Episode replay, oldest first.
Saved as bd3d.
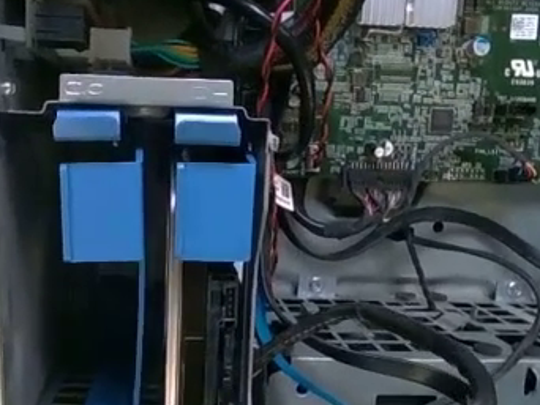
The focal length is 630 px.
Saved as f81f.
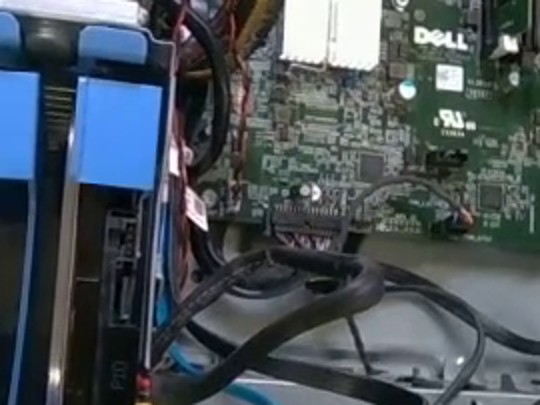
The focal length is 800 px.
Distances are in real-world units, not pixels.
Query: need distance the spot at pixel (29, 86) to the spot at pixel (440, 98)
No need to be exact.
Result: 0.23m
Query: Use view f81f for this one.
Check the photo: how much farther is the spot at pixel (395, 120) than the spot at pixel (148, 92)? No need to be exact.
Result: 0.17m
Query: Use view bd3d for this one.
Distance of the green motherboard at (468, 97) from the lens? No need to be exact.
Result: 0.32m
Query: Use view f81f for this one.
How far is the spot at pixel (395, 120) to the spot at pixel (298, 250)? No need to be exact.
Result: 0.08m
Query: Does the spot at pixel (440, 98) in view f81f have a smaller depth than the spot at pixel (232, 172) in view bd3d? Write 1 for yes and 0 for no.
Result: 0
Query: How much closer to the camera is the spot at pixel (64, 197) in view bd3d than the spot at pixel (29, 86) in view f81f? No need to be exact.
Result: 0.03m
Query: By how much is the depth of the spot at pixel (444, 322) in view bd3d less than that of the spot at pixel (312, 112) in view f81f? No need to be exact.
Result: 0.06m
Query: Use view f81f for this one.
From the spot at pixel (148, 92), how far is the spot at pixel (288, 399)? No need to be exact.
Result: 0.11m
